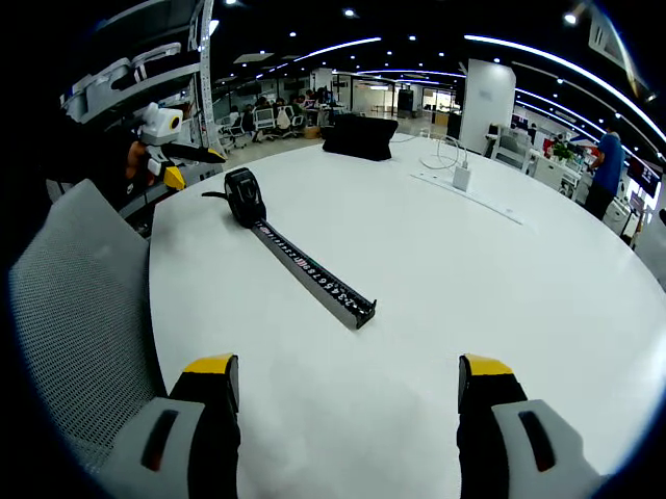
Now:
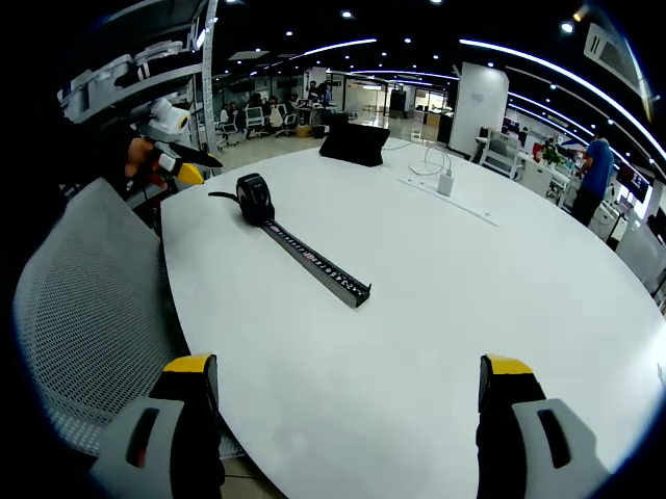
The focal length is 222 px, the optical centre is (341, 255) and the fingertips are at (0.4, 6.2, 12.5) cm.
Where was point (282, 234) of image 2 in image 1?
[272, 236]
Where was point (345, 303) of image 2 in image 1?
[344, 323]
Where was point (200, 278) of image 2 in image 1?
[184, 283]
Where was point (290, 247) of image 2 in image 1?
[281, 252]
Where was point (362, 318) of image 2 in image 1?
[364, 342]
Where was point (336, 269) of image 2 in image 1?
[333, 279]
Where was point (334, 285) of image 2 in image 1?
[330, 300]
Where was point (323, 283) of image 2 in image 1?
[316, 297]
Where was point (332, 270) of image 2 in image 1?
[327, 281]
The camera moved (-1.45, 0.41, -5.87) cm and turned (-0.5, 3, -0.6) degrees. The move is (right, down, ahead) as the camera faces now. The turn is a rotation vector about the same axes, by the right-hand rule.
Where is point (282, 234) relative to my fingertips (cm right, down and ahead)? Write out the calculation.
In image 1: (272, 236)
Lens distortion: small
Corrected for the turn = (272, 236) rotated by (0.5, -3, 0.6) degrees = (259, 233)
Parallax in x = 259 - 282 = -23 px
Pixels from centre = 259 - 341 = -82 px
Depth = (focal length × move right - pixels from centre × move ahead) / parallax = (222 × (-1.45) - (-82) × (-5.87)) / (-23) = (-321.9 - 481.34) / (-23) = -803.24 / (-23) = 34.9 cm
Right of the camera ≈ -9.5 cm
Down from the camera ≈ -3.5 cm
From the fingertips = (right, down, depth) - fingertips = (-9.5, -3.5, 34.9) - (0.4, 6.2, 12.5) = (-9.9, -9.7, 22.4) cm
Between the fingers? no
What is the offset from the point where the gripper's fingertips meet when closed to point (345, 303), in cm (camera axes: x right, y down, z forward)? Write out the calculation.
In image 1: (344, 323)
Lens distortion: small
Corrected for the turn = (344, 323) rotated by (0.5, -3, 0.6) degrees = (332, 321)
Parallax in y = 321 - 303 = 18 px
Pixels from centre = 321 - 255 = 66 px
Depth = (focal length × move down - pixels from centre × move ahead) / parallax = (222 × 0.41 - 66 × (-5.87)) / 18 = (91.02 - (-387.42)) / 18 = 478.44 / 18 = 26.6 cm
Right of the camera = (x - centre x) × depth / focal length = (345 - 341) × 26.6 / 222 = 0.5 cm
Down from the camera = (y - centre y) × depth / focal length = (303 - 255) × 26.6 / 222 = 5.8 cm
From the fingertips = (right, down, depth) - fingertips = (0.5, 5.8, 26.6) - (0.4, 6.2, 12.5) = (0.1, -0.4, 14.1) cm
Between the fingers? no
